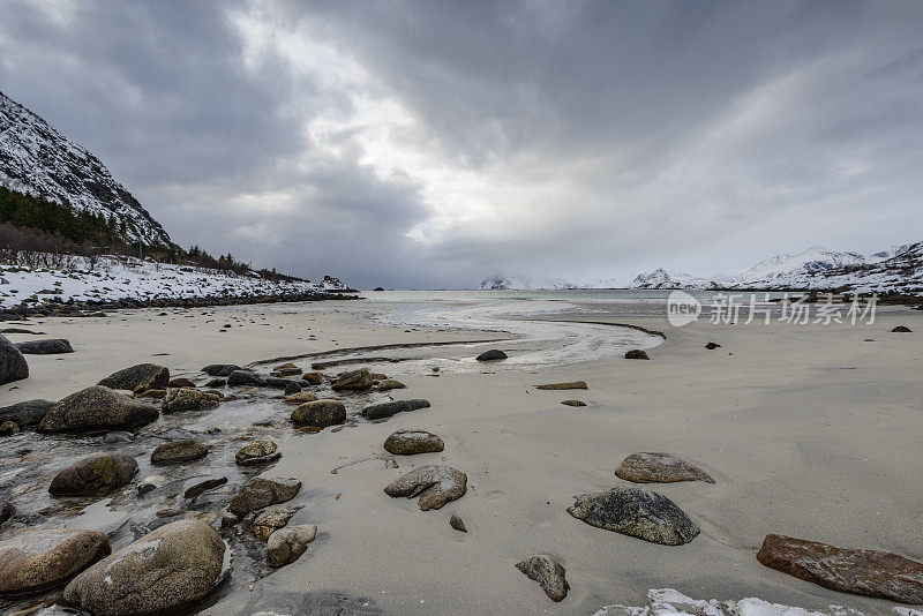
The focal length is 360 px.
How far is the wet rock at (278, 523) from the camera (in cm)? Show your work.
Edge pixels: (256, 538), (300, 506)
True size ≈ 40.3 cm
Apparent size = √((300 − 256)² + (538 − 506)²) = 54 px
Depth = focal length × true size / apparent size = 360 × 40.3 / 54 = 268.7 cm
